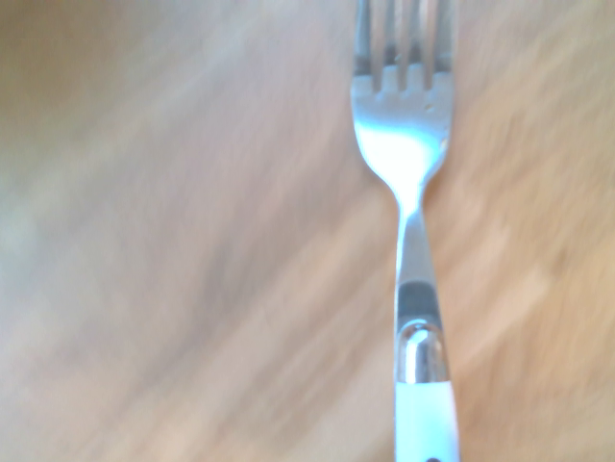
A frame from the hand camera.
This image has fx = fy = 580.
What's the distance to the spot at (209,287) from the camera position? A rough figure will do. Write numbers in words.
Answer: Ten inches
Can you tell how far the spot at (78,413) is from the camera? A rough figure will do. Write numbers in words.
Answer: Ten inches
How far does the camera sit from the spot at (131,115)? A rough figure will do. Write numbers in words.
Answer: Ten inches
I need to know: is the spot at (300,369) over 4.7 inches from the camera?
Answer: Yep
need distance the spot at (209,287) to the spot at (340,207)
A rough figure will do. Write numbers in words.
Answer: Three inches
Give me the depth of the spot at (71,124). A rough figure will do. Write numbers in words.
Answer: Ten inches
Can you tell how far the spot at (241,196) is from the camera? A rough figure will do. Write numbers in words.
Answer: Ten inches
